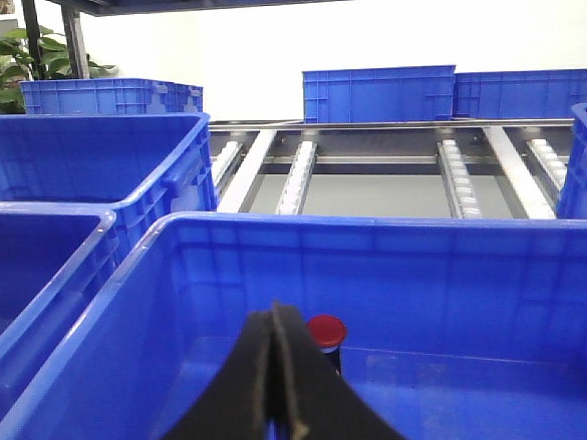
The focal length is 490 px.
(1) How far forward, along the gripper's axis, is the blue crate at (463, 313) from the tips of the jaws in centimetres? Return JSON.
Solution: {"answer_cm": 30.7}
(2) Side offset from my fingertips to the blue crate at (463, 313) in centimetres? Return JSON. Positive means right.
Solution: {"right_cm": 18.9}
